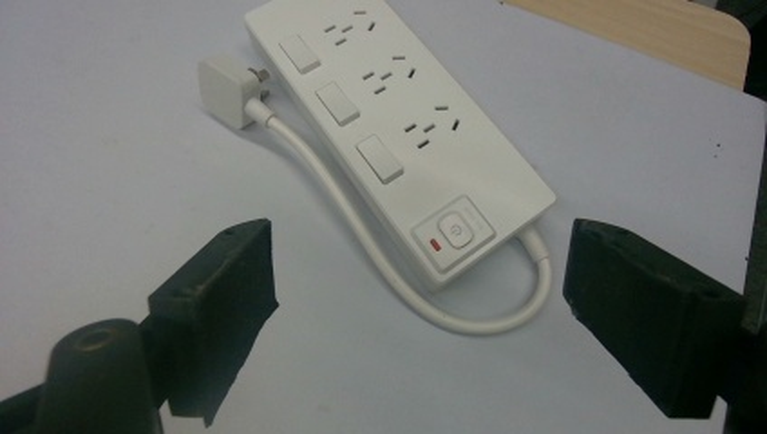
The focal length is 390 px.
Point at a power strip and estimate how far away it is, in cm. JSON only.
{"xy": [454, 192], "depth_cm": 21.6}
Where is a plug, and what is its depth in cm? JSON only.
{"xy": [230, 80], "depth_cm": 22.3}
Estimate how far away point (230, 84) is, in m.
0.23
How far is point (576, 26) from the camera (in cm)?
30.5
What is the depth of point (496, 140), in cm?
22.7
